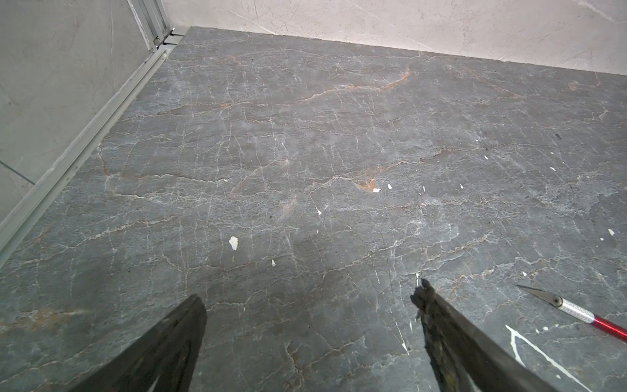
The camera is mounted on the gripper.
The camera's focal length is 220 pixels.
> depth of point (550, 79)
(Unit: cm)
35.1 centimeters.
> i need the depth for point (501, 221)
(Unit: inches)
7.6 inches from the camera.
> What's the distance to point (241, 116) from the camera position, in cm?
24.6 centimeters from the camera.
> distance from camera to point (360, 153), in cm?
I'd estimate 22.8 centimeters.
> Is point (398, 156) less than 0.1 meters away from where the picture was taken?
no
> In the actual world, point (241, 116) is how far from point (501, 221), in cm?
I get 27.2 centimeters.
